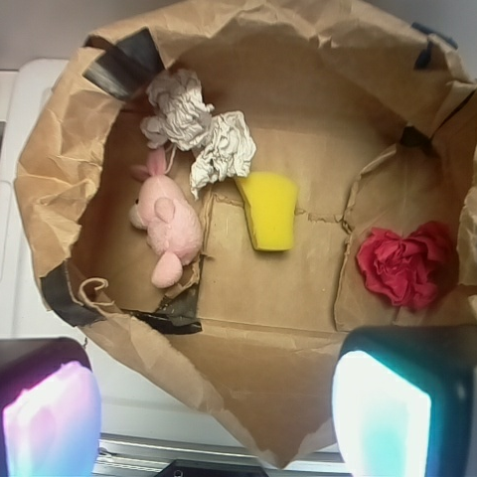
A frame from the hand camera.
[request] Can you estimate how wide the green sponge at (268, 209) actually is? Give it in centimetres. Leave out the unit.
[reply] 3.3
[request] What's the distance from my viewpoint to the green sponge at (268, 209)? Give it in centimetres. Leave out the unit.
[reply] 21.7
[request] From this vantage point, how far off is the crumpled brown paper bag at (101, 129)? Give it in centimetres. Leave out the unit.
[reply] 15.6
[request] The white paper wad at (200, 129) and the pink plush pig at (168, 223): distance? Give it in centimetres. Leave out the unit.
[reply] 6.0
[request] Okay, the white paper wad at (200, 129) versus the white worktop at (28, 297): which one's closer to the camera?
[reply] white paper wad
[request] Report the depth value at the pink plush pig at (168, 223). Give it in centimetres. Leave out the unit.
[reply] 20.0
